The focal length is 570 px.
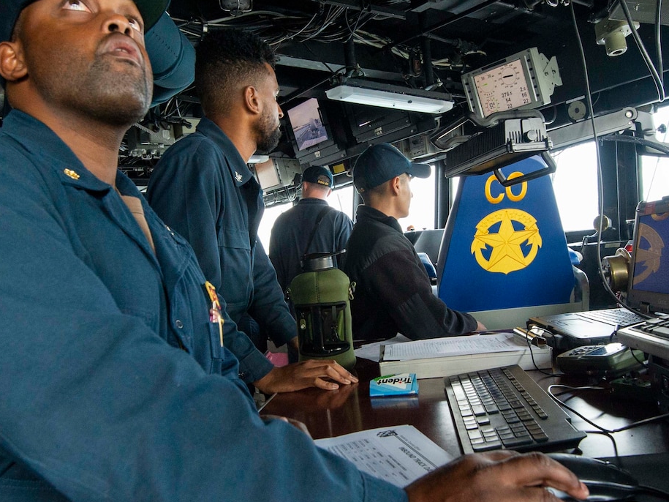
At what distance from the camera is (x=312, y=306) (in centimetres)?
161

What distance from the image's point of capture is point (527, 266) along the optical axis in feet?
8.28

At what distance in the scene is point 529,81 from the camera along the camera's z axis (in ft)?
12.0

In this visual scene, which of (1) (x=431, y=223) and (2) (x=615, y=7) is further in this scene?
(1) (x=431, y=223)

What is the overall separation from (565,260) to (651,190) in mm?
1042

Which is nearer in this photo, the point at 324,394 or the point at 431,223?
the point at 324,394

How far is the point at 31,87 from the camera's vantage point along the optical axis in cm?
109

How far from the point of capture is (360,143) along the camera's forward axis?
18.3 ft

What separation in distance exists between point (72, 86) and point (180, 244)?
38 cm

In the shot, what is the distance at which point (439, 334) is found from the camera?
2242mm

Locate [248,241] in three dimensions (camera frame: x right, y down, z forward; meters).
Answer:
(-0.33, -0.03, 2.13)

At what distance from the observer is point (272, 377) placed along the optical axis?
4.97ft

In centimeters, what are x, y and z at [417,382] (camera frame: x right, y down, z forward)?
(19, 31, 136)

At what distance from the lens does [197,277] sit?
1142mm

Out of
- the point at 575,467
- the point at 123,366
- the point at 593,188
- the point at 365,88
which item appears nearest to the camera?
the point at 123,366

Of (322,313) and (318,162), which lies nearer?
(322,313)

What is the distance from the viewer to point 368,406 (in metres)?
1.18

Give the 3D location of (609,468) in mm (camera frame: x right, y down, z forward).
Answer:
(307, 246, 659)

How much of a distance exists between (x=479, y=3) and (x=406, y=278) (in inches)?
78.1

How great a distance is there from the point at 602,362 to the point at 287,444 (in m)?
0.90

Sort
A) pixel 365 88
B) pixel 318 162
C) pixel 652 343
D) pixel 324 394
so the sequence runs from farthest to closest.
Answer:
pixel 318 162
pixel 365 88
pixel 324 394
pixel 652 343

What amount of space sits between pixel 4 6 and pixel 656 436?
56.3 inches

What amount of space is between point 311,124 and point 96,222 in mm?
4147
